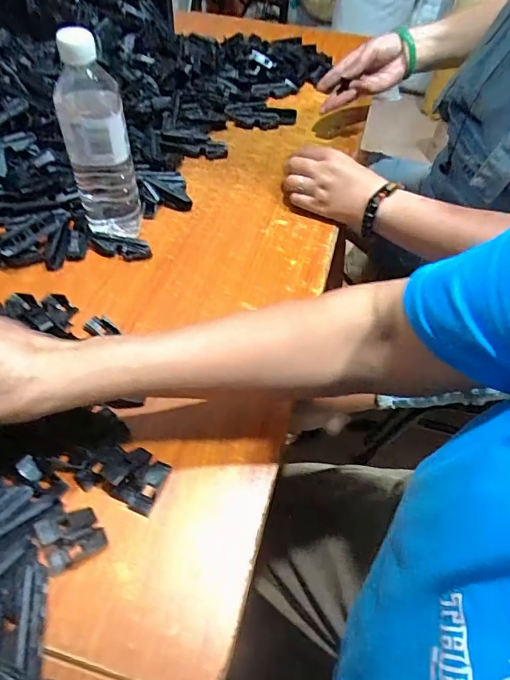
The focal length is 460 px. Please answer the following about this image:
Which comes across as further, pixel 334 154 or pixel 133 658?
pixel 334 154

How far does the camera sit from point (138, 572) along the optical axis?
0.328 meters

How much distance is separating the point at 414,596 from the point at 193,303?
1.133 feet

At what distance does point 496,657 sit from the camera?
19.8cm

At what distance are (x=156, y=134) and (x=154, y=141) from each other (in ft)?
0.075

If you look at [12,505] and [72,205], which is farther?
[72,205]

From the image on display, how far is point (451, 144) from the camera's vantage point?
2.018 ft

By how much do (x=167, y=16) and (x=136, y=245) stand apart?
621mm

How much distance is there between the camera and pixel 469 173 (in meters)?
0.584

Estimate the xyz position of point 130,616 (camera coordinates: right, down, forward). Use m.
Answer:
(-0.084, 0.188, 0.310)

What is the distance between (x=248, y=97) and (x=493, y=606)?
79.6cm

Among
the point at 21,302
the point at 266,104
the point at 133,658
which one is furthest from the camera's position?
the point at 266,104

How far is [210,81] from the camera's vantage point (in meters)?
0.769

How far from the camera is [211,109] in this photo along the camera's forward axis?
748 millimetres

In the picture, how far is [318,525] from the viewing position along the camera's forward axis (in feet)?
1.586

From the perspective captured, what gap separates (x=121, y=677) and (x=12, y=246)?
0.432 metres

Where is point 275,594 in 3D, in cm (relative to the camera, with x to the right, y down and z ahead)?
(2.2, 27.4, 49.2)

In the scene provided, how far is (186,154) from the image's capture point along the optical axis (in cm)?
68.6

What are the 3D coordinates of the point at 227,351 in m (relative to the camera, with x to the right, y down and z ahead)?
(-0.019, 0.008, 0.319)

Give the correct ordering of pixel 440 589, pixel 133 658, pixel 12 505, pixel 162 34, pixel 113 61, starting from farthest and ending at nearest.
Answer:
pixel 162 34, pixel 113 61, pixel 12 505, pixel 133 658, pixel 440 589

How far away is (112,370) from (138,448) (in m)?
0.105

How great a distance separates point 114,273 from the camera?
52.3 centimetres

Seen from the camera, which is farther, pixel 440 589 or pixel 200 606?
pixel 200 606
